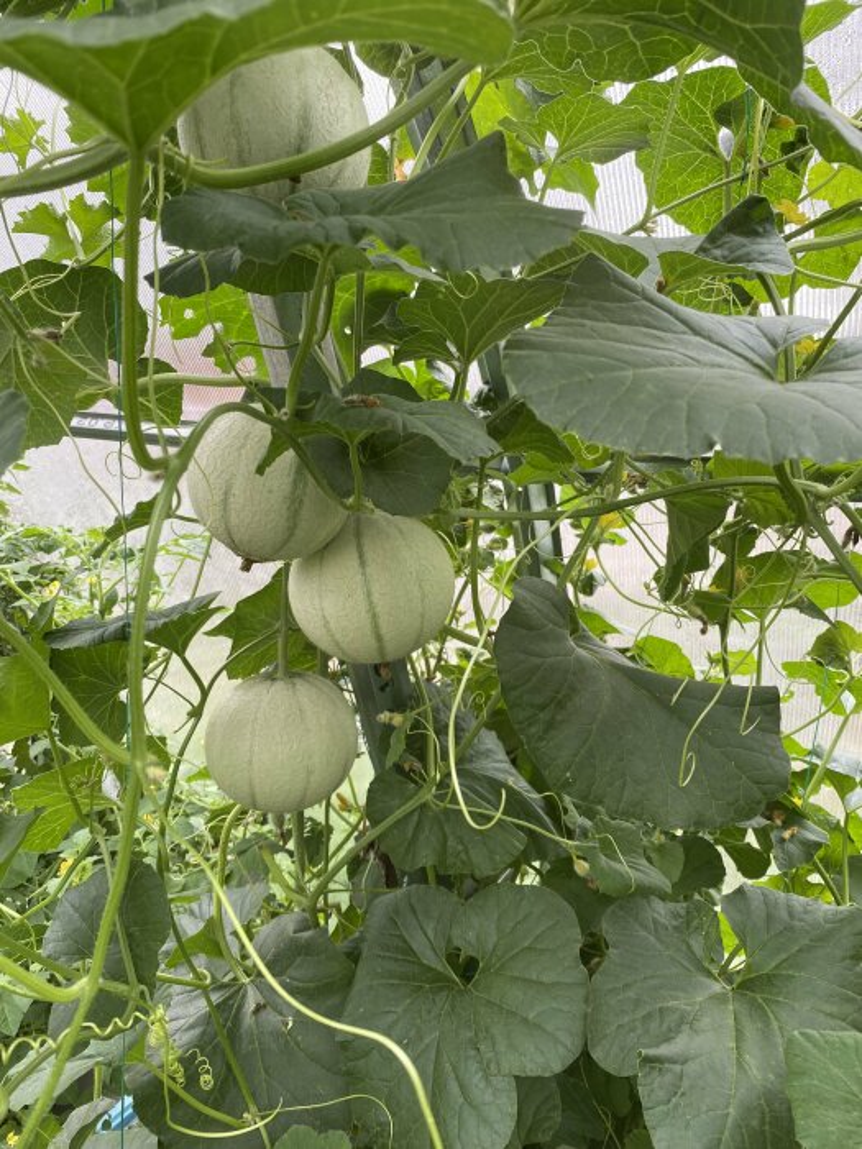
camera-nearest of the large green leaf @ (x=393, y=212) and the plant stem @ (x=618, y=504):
The large green leaf.
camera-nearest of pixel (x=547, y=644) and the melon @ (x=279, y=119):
The melon @ (x=279, y=119).
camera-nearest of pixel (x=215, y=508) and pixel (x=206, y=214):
Pixel (x=206, y=214).
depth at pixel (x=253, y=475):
1.058 m.
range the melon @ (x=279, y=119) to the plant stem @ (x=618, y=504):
0.389 m.
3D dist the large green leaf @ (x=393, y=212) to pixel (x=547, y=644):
0.434 m.
